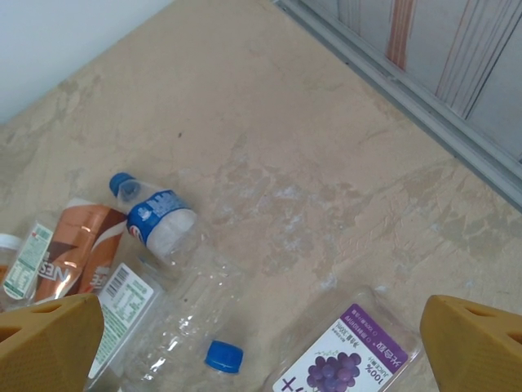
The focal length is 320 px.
Moving the gripper left: does that take it toward the blue label located at (x=145, y=214)? Return a boolean.
Answer: true
The blue cap located at (x=223, y=355) is the goal: which vertical direction on screen gets the blue label located at (x=145, y=214) there?
Answer: down
Which way do you shift the gripper sideways to widen the gap between it and the purple label located at (x=367, y=330)?
Answer: left
Is the purple label located at (x=367, y=330) on the right-hand or left-hand side of the blue cap located at (x=223, y=355) in this picture?
Answer: right
In which vertical direction within the image would the gripper move away from the purple label located at (x=367, y=330)?
Answer: up
